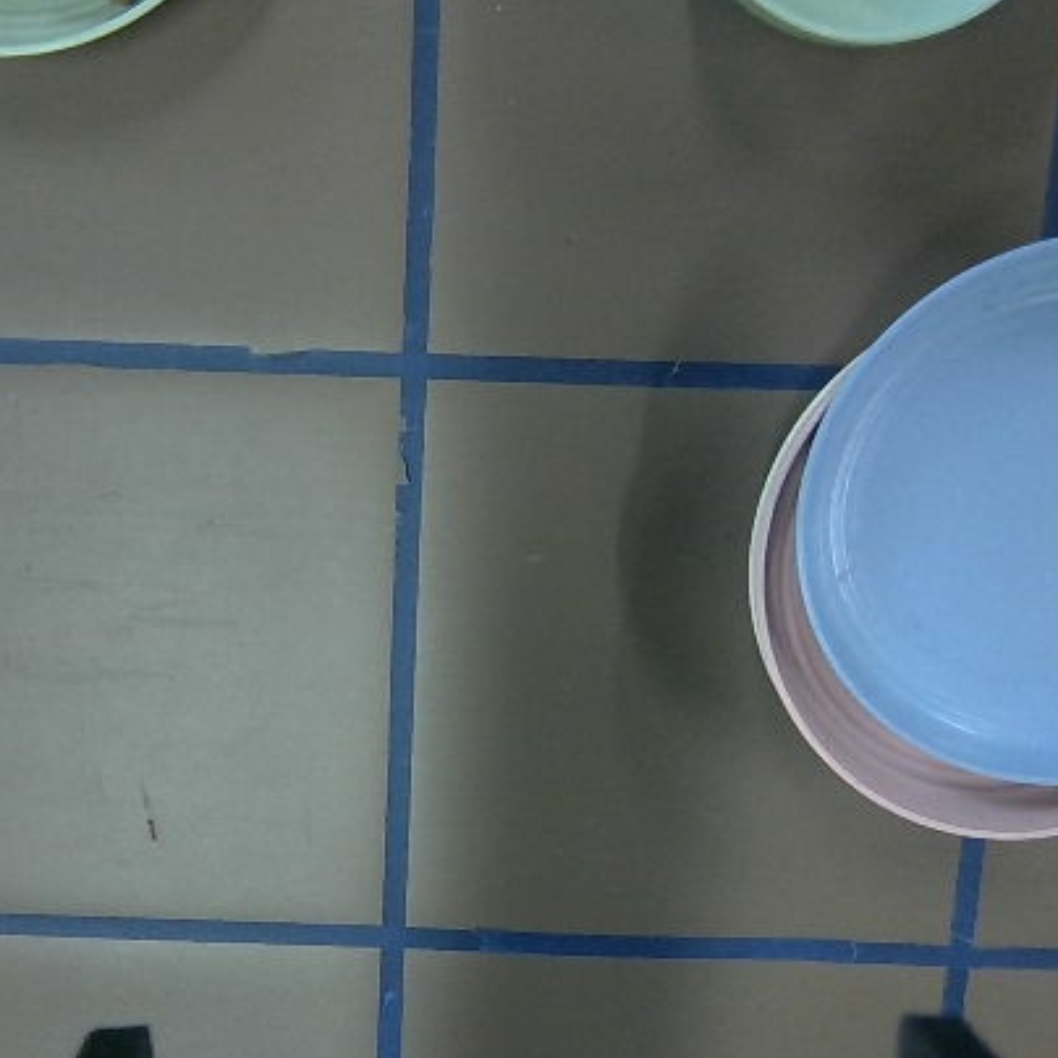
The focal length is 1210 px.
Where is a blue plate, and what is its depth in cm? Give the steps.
Location: (1025, 543)
Endpoints: (1025, 247), (1025, 781)
Size in the image = 781 - 247 = 534 px
Physical size ≈ 19.9 cm
Distance = focal length * physical size / size in the image = 1210 * 19.9 / 534 = 45.1 cm
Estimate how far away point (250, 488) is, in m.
0.488
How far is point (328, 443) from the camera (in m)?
0.484
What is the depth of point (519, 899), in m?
0.520
